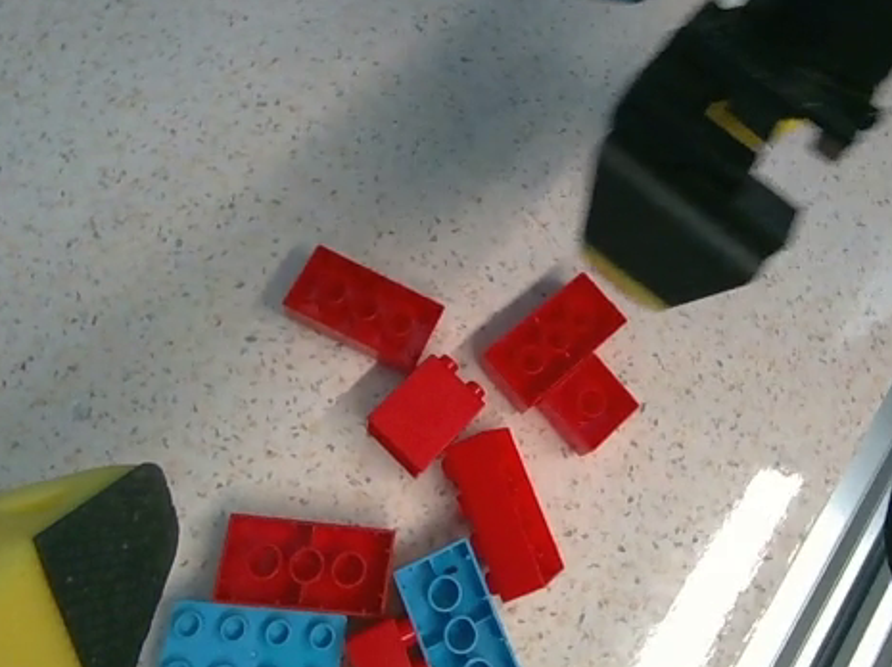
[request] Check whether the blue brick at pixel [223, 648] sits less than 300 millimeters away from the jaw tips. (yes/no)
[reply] yes
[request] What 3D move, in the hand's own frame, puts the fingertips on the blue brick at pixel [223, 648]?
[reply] left: 111 millimeters / down: 184 millimeters / forward: 102 millimeters
